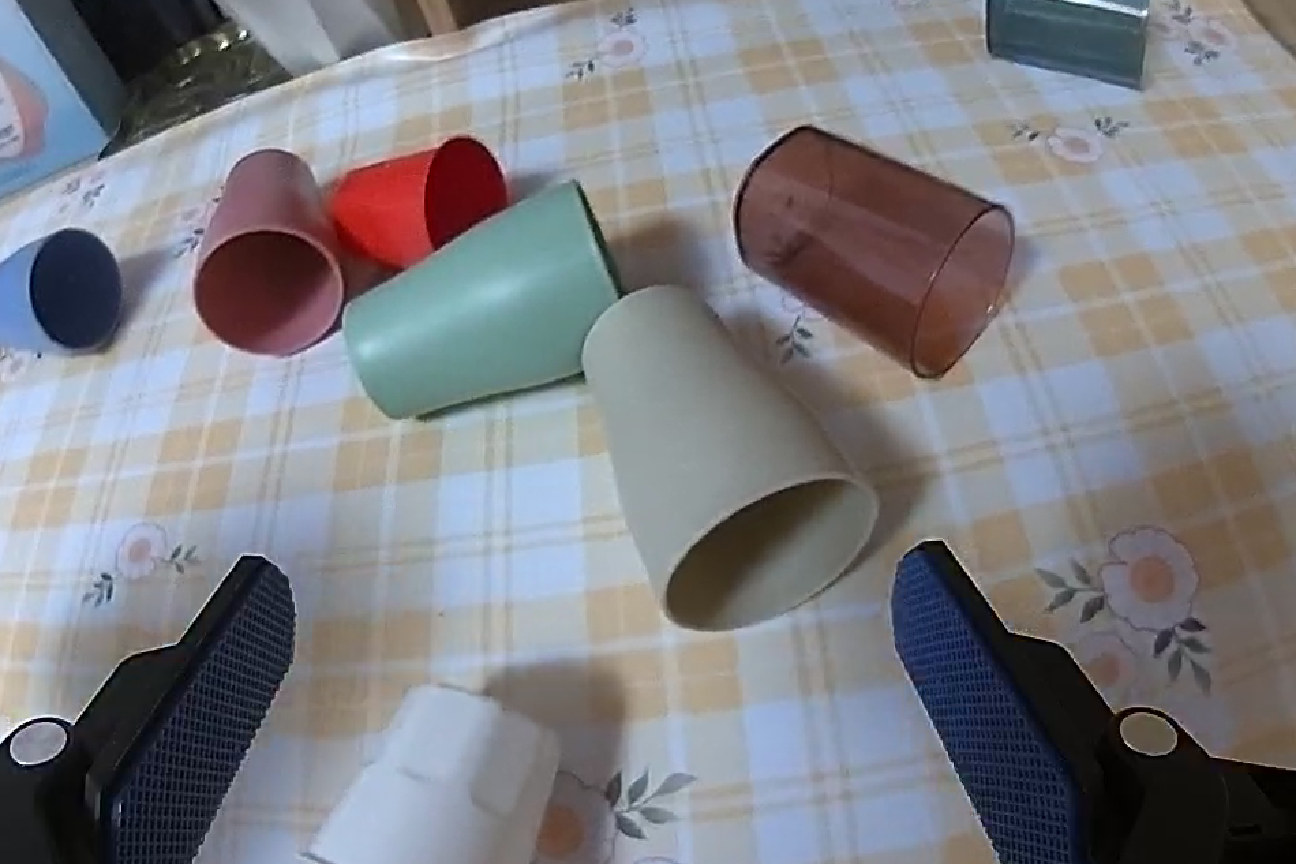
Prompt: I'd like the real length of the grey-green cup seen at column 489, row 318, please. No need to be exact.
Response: 11 centimetres

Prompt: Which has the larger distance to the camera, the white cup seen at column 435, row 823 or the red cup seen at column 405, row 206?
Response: the red cup

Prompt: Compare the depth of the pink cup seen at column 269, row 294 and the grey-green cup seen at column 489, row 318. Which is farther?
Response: the pink cup

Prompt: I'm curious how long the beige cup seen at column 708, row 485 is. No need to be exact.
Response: 12 centimetres

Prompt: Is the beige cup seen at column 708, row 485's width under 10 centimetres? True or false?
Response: true

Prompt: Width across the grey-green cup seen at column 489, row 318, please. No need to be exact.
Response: 6 centimetres

